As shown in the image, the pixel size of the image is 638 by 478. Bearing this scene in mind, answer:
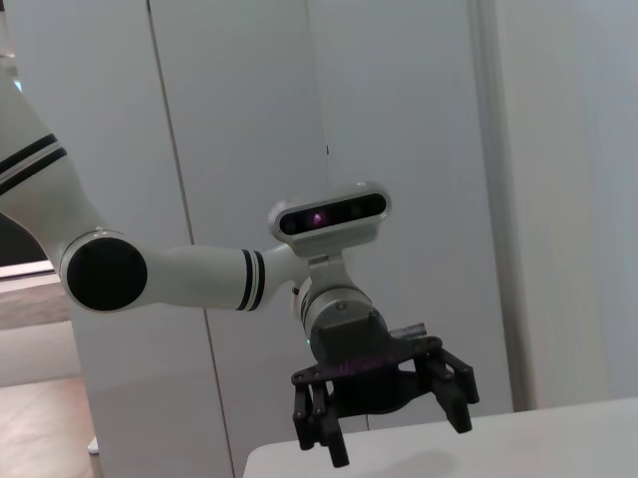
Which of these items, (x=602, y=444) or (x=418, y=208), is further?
(x=418, y=208)

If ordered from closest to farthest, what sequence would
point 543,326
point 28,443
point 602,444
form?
point 602,444, point 543,326, point 28,443

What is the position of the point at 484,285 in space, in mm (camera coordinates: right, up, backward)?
(312, -88, -1188)

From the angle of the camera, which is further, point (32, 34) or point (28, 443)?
point (28, 443)

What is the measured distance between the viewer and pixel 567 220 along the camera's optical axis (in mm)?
966

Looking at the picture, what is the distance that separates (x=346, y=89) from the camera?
1.121m

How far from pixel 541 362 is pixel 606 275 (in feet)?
1.071

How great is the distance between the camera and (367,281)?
120.1 centimetres

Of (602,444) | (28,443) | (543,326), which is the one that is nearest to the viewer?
(602,444)

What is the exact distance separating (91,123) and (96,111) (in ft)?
0.091

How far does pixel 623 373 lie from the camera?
0.933m

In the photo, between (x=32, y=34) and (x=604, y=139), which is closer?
(x=604, y=139)

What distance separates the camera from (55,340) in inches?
132.96

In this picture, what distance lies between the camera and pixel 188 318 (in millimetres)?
1343

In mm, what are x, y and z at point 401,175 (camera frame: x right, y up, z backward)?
(144, 124, -1147)

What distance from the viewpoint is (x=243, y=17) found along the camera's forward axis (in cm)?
113.8

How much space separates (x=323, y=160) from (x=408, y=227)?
21.1 cm

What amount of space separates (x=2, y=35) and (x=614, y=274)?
1.283 metres

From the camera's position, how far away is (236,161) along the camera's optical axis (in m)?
1.191

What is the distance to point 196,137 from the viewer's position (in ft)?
3.895

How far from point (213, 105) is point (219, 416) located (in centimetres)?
69.7

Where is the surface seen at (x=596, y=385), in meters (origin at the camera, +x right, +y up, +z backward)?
(0.448, -0.241, -1.009)

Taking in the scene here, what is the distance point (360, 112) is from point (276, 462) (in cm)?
65.0
